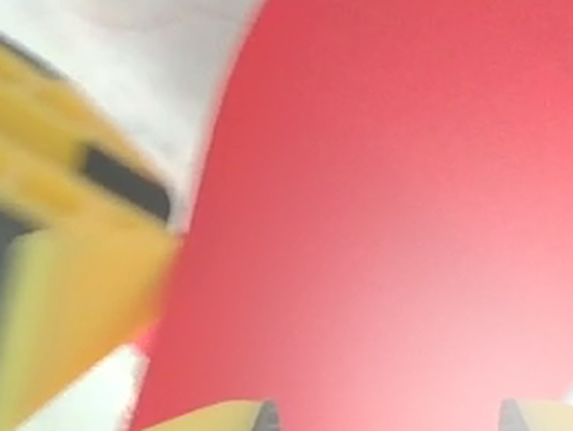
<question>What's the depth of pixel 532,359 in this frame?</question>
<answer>~6.5 inches.</answer>
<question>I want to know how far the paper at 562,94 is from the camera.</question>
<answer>~6.1 inches.</answer>
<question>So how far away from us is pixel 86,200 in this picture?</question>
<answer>~5.5 inches.</answer>
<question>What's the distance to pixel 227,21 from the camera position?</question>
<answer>~8.1 inches.</answer>
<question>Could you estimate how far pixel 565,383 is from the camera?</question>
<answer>~6.3 inches.</answer>
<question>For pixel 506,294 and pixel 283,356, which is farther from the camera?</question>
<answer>Pixel 283,356.</answer>
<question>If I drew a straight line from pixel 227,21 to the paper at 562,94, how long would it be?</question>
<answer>~3.3 inches.</answer>
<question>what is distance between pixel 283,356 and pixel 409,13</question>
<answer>~3.2 inches.</answer>
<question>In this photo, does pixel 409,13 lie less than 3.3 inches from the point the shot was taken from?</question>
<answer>No.</answer>
